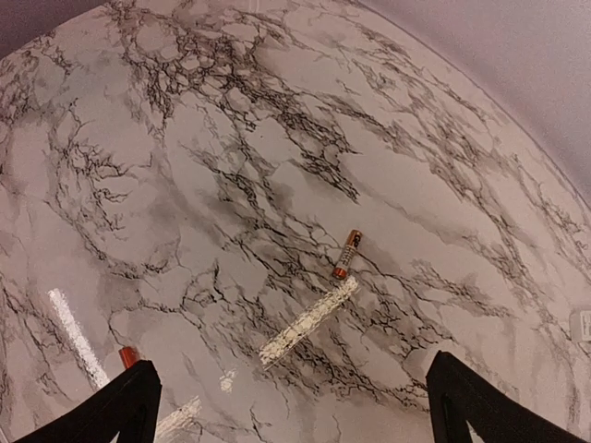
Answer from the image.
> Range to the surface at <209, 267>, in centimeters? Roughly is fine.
Around 24 cm.
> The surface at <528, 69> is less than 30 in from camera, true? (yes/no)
yes
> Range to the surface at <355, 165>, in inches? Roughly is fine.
It's roughly 12 in from the lens.
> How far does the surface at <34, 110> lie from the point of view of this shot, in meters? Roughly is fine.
About 0.29 m.
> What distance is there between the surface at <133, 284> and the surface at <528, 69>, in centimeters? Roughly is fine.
My estimate is 57 cm.
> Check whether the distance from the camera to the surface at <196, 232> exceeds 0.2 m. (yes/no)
yes
